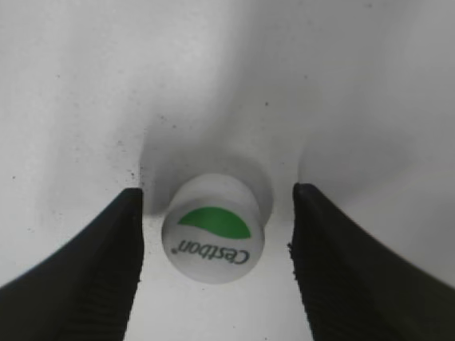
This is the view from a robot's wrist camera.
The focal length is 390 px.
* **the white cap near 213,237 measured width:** 0.030 m
